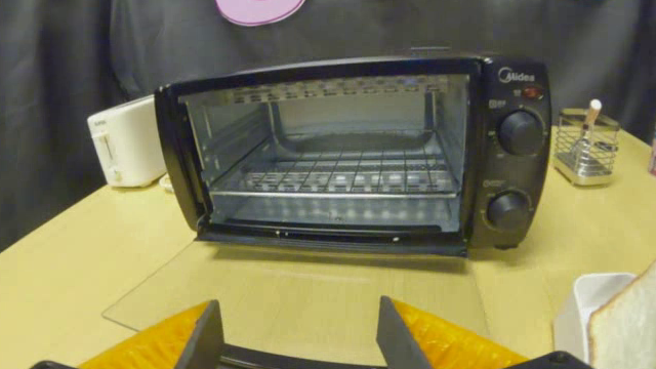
Need depth of the spot at [285, 58] from the camera. Answer: 71.3 cm
The spot at [351, 151] is how far from the camera? Answer: 47.0 cm
the spot at [64, 144] further from lens than the spot at [63, 286]
Answer yes or no. Answer: yes
dist the spot at [441, 275] to the spot at [64, 144]? Answer: 89.7 cm
Which is further into the scene, the spot at [62, 125] or the spot at [441, 275]? Answer: the spot at [62, 125]
How far from the camera would you say the spot at [228, 244] is? Answer: 35.2 cm
Length of the straight line joining the spot at [351, 151] and the spot at [63, 286]? Answer: 42.8 cm
